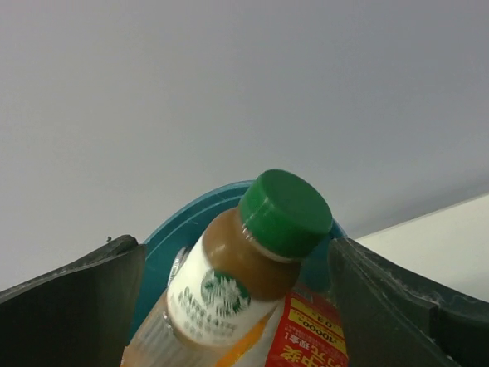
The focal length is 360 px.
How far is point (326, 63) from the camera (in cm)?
32.7
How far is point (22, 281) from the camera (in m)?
0.730
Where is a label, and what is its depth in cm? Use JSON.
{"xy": [214, 311], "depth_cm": 18.5}
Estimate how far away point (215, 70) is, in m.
0.342
